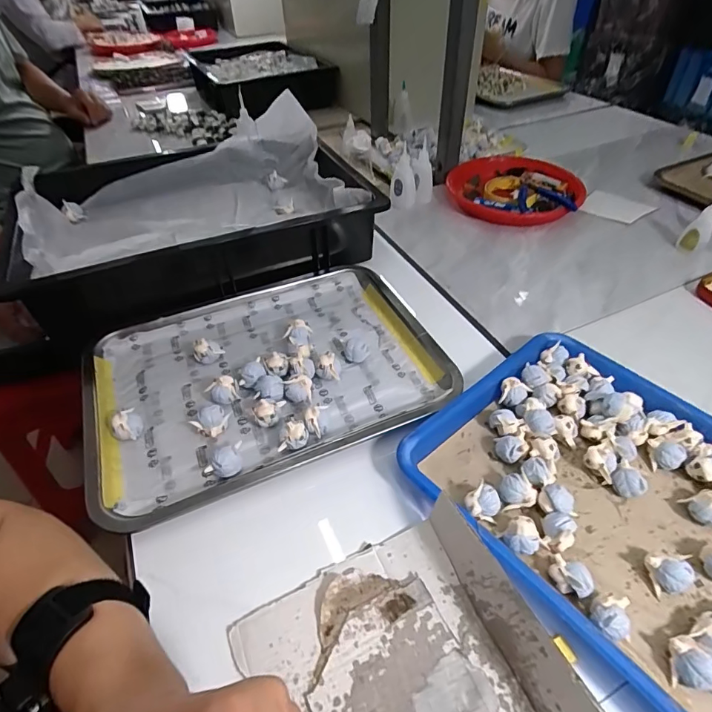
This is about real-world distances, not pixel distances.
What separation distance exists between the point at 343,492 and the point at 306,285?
0.295 metres

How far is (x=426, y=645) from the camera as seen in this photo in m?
0.291

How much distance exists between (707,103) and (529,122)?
139.0 centimetres

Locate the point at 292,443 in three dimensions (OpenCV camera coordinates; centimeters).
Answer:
(-5.6, 7.7, 38.8)

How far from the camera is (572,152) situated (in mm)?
898

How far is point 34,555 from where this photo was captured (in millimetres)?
273

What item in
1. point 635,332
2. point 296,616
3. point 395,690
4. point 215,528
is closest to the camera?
point 395,690

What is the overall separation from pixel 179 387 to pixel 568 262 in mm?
533

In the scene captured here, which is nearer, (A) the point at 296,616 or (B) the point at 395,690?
(B) the point at 395,690

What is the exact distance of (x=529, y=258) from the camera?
24.54 inches

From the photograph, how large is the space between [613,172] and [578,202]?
0.218 meters

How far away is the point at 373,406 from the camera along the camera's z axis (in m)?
0.438

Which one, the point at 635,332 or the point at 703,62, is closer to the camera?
the point at 635,332

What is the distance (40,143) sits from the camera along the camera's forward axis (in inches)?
71.26

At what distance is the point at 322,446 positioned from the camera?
1.259 ft

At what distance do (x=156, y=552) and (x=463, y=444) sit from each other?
0.882 ft

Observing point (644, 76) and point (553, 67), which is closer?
point (553, 67)

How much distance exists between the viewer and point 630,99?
81.30 inches

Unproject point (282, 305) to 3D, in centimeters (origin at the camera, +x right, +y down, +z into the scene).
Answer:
(-9.4, -6.4, 56.4)

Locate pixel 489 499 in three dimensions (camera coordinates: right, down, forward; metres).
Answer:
(0.103, 0.111, 0.340)

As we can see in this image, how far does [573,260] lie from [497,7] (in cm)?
114.1

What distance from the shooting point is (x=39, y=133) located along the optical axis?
1.776 metres

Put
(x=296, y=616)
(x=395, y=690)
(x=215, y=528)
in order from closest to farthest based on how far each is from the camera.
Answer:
(x=395, y=690) < (x=296, y=616) < (x=215, y=528)
